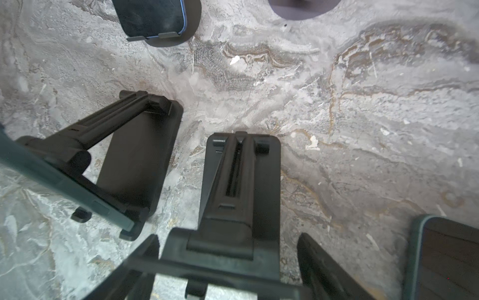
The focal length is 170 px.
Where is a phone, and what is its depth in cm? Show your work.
Position in the image: (150, 19)
Endpoints: (119, 20), (186, 20)
Size in the image = 186 − 119 = 67 px
Actual size ≈ 7.2 cm
Depth = focal length × actual size ÷ size in the image = 170 × 7.2 ÷ 67 = 18.3 cm
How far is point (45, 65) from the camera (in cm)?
24.4
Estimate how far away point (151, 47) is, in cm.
21.6
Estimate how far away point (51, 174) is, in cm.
8.0
